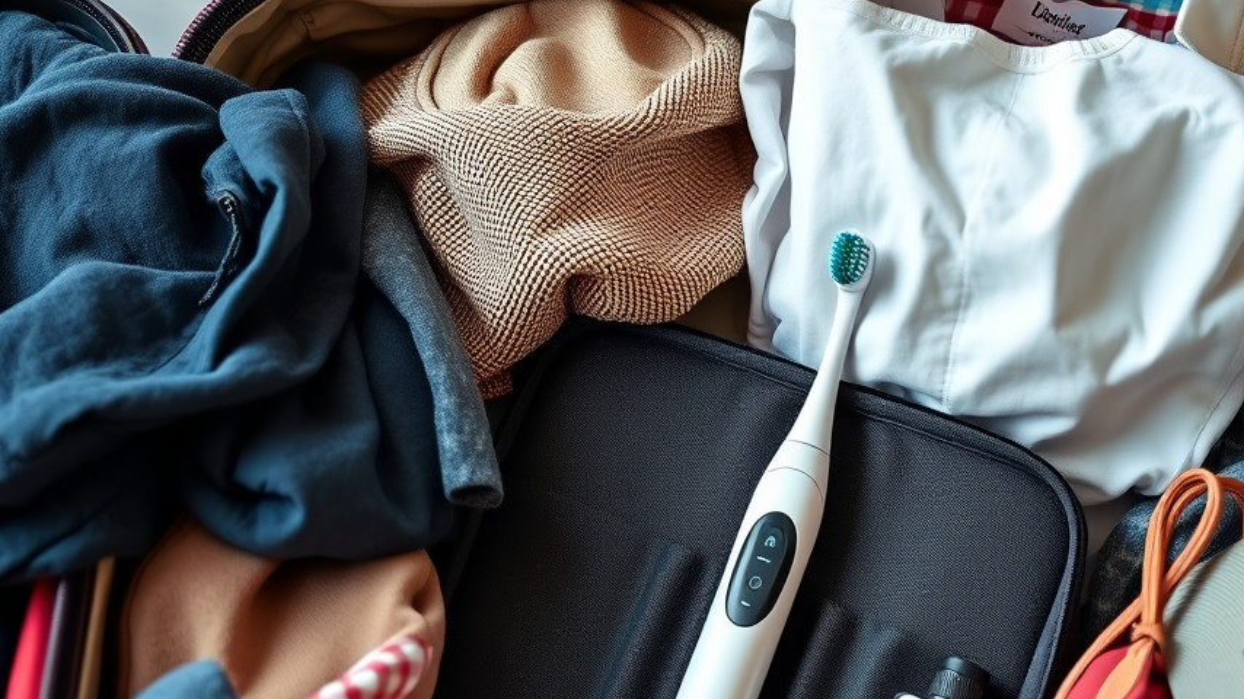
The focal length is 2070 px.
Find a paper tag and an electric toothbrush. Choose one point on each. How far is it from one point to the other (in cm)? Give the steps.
Paper tag: pixel (1050, 10), depth ≈ 90.2 cm
Electric toothbrush: pixel (753, 586), depth ≈ 84.0 cm
Offset across the image ≈ 28.2 cm
Depth offset = 90.2 - 84.0 = 6.2 cm
Straight-line distance = √(offset across the image² + depth offset²) = √(28.2² + 6.2²) = 28.9 cm
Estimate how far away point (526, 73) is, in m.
0.878
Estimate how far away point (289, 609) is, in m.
0.822
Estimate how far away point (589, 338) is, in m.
0.897
